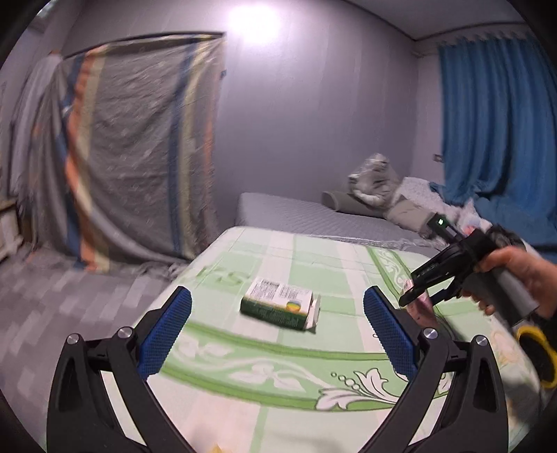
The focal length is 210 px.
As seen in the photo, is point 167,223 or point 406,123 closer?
point 167,223

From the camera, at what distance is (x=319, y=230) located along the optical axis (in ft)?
3.835

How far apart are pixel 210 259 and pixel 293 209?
45.40 inches

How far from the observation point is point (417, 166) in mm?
2107

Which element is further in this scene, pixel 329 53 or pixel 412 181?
pixel 412 181

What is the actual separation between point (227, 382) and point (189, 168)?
1247mm

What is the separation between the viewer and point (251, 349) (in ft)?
0.758

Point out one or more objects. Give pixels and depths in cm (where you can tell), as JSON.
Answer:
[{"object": "green box", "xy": [280, 307], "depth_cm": 28.8}, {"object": "striped sheet", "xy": [139, 139], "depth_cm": 104.6}, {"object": "grey mattress", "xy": [299, 216]}]

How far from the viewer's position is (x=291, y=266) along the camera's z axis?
0.458 metres

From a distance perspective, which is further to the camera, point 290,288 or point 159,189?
point 159,189

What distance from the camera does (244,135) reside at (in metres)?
1.720

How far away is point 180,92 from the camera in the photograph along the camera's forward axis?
1.023 metres

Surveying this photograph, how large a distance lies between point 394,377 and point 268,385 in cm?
15.9

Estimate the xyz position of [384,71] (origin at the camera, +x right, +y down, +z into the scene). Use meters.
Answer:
(1.211, -1.777, 1.747)

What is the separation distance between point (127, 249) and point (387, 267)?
147.1 centimetres

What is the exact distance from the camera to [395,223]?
1.720 metres

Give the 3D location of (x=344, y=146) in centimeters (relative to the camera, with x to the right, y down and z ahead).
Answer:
(65.2, -79.0, 194.7)

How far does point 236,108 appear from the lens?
5.322 feet
